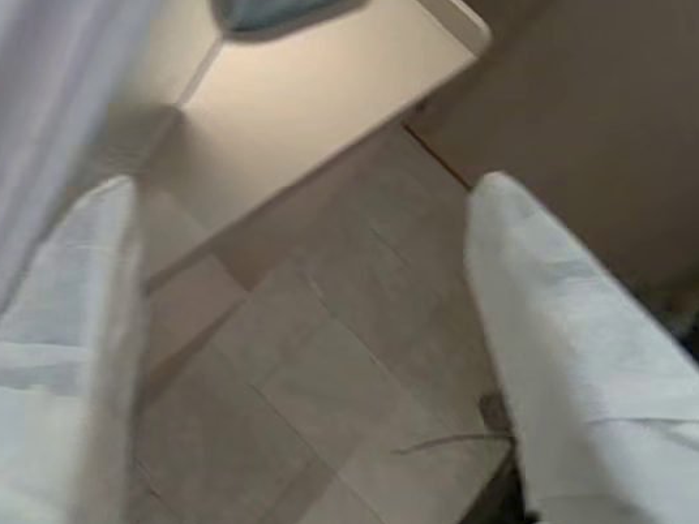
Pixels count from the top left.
1. depth of point [474, 378]
I'd say 6.9 feet.
2. depth of point [189, 426]
I'd say 5.1 feet.
3. depth of point [256, 172]
I'd say 2.1 feet.
